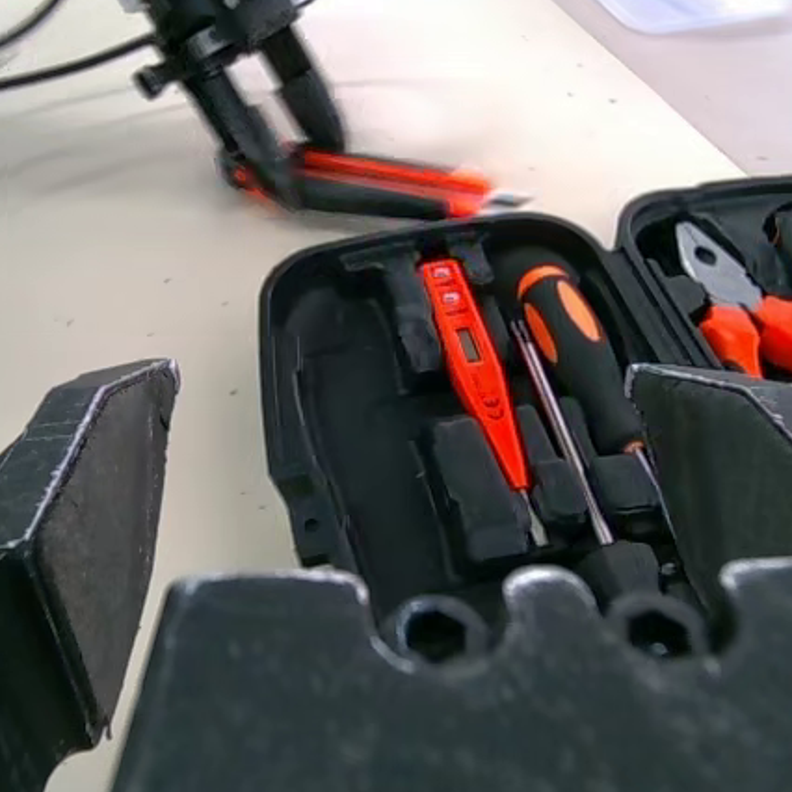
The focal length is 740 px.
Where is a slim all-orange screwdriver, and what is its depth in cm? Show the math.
Location: (465, 357)
Edges: (453, 383), (503, 368)
Span in the image = √((503 − 453)² + (383 − 368)²) = 52 px
Physical span ≈ 1.9 cm
Distance from the camera = focal length × physical span ÷ span in the image = 740 × 1.9 ÷ 52 = 27.0 cm
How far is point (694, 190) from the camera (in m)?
0.32
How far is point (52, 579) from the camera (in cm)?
6.1
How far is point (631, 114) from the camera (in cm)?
41.1
